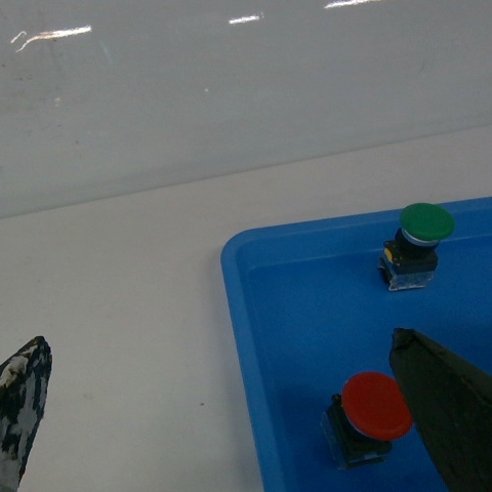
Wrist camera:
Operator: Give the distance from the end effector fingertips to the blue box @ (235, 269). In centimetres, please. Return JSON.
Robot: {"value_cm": 25.8}
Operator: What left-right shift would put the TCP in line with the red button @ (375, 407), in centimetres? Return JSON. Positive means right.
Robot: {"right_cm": 9.5}
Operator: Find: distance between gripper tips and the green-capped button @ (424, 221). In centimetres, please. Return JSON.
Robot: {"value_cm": 27.6}
